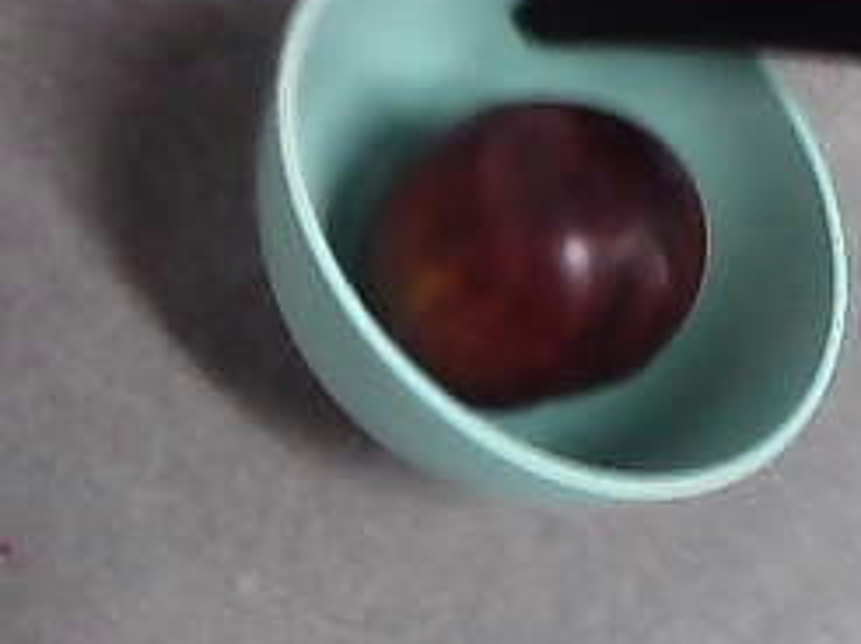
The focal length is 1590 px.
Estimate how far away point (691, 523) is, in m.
0.372
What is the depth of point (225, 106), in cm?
34.1
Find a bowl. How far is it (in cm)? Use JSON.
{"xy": [400, 47], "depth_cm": 32.2}
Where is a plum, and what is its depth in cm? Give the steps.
Pixel: (540, 246)
Edges: (435, 148), (645, 358)
Apparent size = √((645 − 435)² + (358 − 148)²) = 297 px
True size ≈ 5.7 cm
Distance = focal length × true size ÷ apparent size = 1590 × 5.7 ÷ 297 = 30.5 cm
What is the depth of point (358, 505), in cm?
32.9
